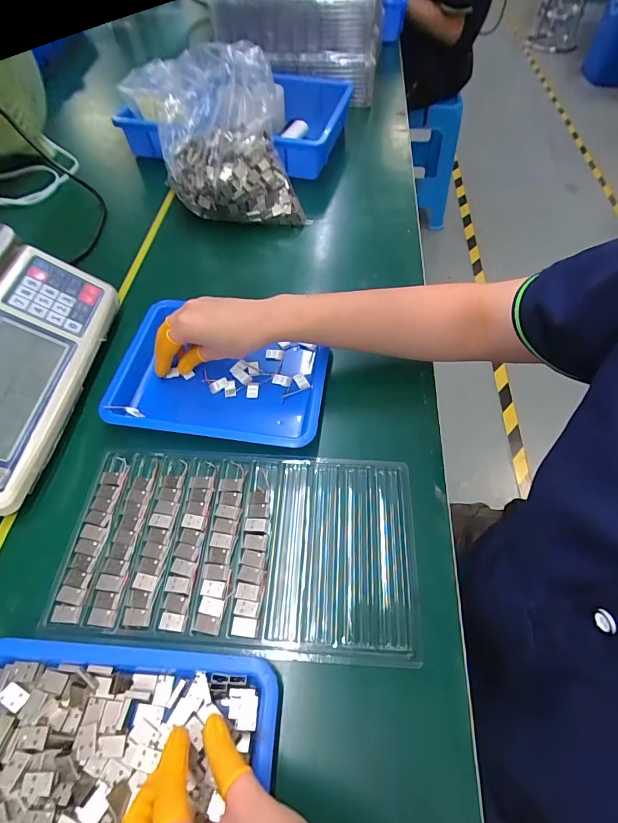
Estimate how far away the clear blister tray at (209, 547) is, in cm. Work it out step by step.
Endpoints: (62, 561), (418, 580)
Actual size ≈ 30.8 cm
Size in the image = √((418 - 62)² + (580 - 561)²) = 357 px
Focal length ≈ 400 px
Depth = focal length · actual size / size in the image = 400 · 30.8 / 357 = 34.5 cm
